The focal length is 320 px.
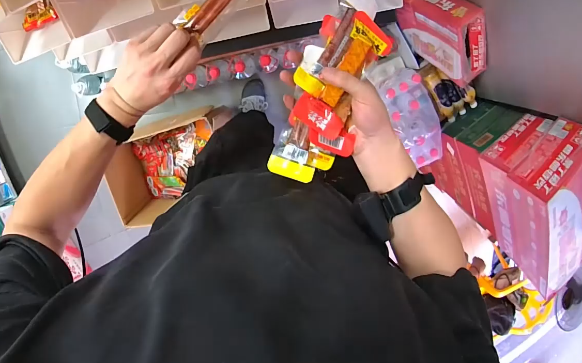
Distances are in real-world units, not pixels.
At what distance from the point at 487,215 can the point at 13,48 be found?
1657 millimetres

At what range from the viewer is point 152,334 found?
0.195m

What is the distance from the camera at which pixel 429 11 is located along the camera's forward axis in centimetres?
83.4

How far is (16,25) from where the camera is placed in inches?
19.10

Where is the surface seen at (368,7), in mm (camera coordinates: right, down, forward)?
(120, -226, 380)

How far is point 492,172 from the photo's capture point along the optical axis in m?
0.859

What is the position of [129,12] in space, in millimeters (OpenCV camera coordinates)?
(-336, -359, 543)

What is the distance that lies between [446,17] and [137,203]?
144.2cm

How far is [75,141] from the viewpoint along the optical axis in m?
0.323

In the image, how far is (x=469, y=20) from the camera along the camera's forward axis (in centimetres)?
74.5

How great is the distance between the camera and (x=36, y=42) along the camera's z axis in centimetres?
53.0

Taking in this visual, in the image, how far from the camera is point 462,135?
39.95 inches

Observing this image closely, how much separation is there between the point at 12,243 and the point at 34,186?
0.275ft

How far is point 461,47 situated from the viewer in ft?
2.603

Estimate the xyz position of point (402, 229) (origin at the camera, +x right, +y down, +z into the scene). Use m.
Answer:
(0.155, 0.070, 0.418)
